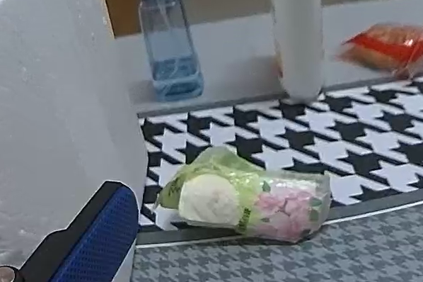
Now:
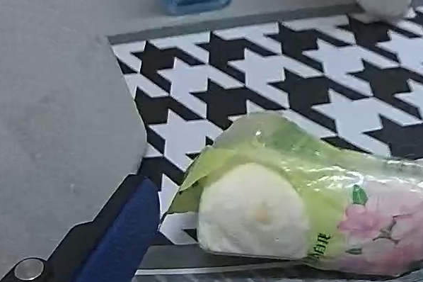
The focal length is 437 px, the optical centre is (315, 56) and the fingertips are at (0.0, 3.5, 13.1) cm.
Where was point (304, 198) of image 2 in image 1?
[237, 188]
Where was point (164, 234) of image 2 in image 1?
[157, 225]
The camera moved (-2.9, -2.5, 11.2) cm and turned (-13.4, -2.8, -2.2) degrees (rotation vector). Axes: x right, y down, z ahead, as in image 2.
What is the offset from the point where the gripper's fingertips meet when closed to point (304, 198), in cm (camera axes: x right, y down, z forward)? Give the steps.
Same point in image 1: (237, 188)
Lens distortion: small
With the camera's turn undone = (237, 188) rotated by (13.4, 2.8, 2.2) degrees = (259, 79)
Shift in y = 79 - 198 = -119 px
Pixels from centre = 79 - 56 = 23 px
Depth = (focal length * move down - pixels from centre * move ahead) / shift = (437 * (-2.5) - 23 * 11.2) / (-119) = (-1092.5 - 257.6) / (-119) = -1350.1 / (-119) = 11.3 cm
Right of the camera = (x - centre x) * depth / focal length = (304 - 315) * 11.3 / 437 = -0.3 cm
Down from the camera = (y - centre y) * depth / focal length = (198 - 56) * 11.3 / 437 = 3.7 cm
Offset = (right, down, depth) - fingertips = (-0.3, 3.7, 11.3) - (0.0, 3.5, 13.1) = (-0.3, 0.2, -1.8) cm
Would the fingertips close on that exact spot? yes
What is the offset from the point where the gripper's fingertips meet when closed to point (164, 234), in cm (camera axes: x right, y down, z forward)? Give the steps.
Same point in image 1: (157, 225)
Lens distortion: significant, but it mostly cancels in the depth
With the camera's turn undone = (157, 225) rotated by (13.4, 2.8, 2.2) degrees = (185, 109)
Shift in y = 109 - 234 = -125 px
Pixels from centre = 109 - 56 = 53 px
Depth = (focal length * move down - pixels from centre * move ahead) / shift = (437 * (-2.5) - 53 * 11.2) / (-125) = (-1092.5 - 593.6) / (-125) = -1686.1 / (-125) = 13.5 cm
Right of the camera ≈ -5.2 cm
Down from the camera ≈ 6.1 cm
Offset = (right, down, depth) - fingertips = (-5.2, 6.1, 13.5) - (0.0, 3.5, 13.1) = (-5.2, 2.6, 0.4) cm
Would the fingertips close on that exact spot? no
